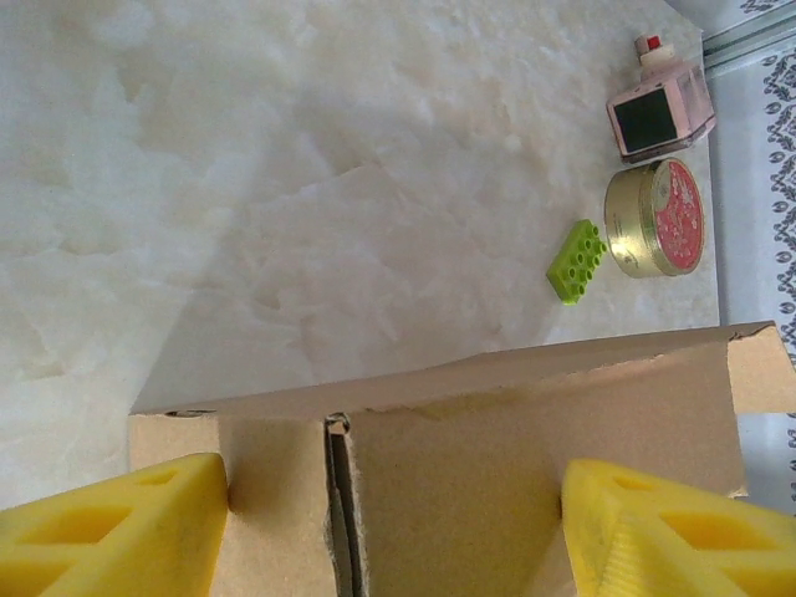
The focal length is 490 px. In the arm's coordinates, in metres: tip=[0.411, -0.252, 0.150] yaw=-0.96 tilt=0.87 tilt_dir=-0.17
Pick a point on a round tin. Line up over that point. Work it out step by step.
Round tin: at (656, 218)
Where the gripper would land: (393, 481)
Gap right in the picture ≈ 0.331 m
Gap up in the picture ≈ 0.134 m
Picture right, in the arm's axes = (cos(yaw), sin(yaw)) = (cos(-0.96), sin(-0.96)) = (0.574, -0.819)
Picture up, in the arm's axes = (-sin(yaw), cos(yaw)) = (0.819, 0.574)
Move = gap right × picture right + gap up × picture up = 0.331 × (0.574, -0.819) + 0.134 × (0.819, 0.574) = (0.300, -0.194) m
Goal = tip + move = (0.411, -0.252) + (0.300, -0.194) = (0.711, -0.446) m
Distance to move = √(0.300² + (-0.194)²) = 0.357 m
Already lined up (within 0.02 m)? 0.357 ≥ 0.02, so no
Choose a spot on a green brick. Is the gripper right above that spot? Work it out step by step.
Green brick: at (576, 261)
Where the gripper would land: (393, 481)
Gap right in the picture ≈ 0.260 m
Gap up in the picture ≈ 0.095 m
Picture right, in the arm's axes = (cos(yaw), sin(yaw)) = (cos(-0.96), sin(-0.96)) = (0.574, -0.819)
Picture up, in the arm's axes = (-sin(yaw), cos(yaw)) = (0.819, 0.574)
Move = gap right × picture right + gap up × picture up = 0.260 × (0.574, -0.819) + 0.095 × (0.819, 0.574) = (0.227, -0.158) m
Goal = tip + move = (0.411, -0.252) + (0.227, -0.158) = (0.638, -0.410) m
Distance to move = √(0.227² + (-0.158)²) = 0.277 m
Lined up (within 0.02 m)? 0.277 ≥ 0.02, so no
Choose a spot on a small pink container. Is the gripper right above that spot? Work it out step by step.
Small pink container: at (659, 110)
Where the gripper would land: (393, 481)
Gap right in the picture ≈ 0.335 m
Gap up in the picture ≈ 0.223 m
Picture right, in the arm's axes = (cos(yaw), sin(yaw)) = (cos(-0.96), sin(-0.96)) = (0.574, -0.819)
Picture up, in the arm's axes = (-sin(yaw), cos(yaw)) = (0.819, 0.574)
Move = gap right × picture right + gap up × picture up = 0.335 × (0.574, -0.819) + 0.223 × (0.819, 0.574) = (0.375, -0.146) m
Goal = tip + move = (0.411, -0.252) + (0.375, -0.146) = (0.786, -0.398) m
Distance to move = √(0.375² + (-0.146)²) = 0.402 m
Lined up (within 0.02 m)? 0.402 ≥ 0.02, so no
